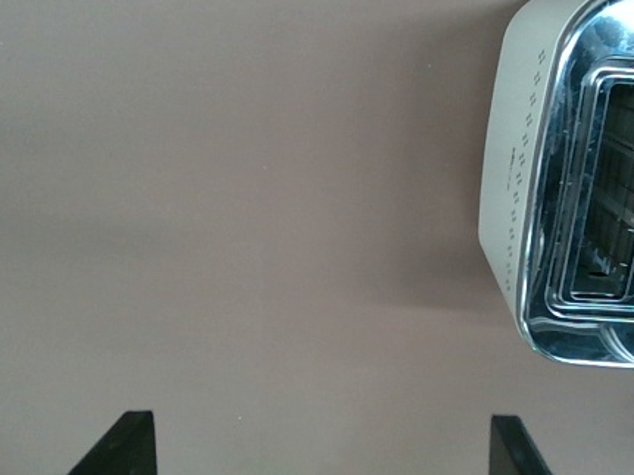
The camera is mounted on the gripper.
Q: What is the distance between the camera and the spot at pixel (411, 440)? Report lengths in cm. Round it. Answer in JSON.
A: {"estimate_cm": 63}
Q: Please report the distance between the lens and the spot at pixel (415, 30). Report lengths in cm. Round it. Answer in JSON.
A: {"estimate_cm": 47}
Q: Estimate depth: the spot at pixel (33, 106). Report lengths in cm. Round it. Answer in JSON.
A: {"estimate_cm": 53}
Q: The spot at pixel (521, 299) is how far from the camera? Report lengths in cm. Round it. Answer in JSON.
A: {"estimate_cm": 37}
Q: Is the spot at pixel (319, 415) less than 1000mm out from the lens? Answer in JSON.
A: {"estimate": true}
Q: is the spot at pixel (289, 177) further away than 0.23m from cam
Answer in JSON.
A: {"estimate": true}
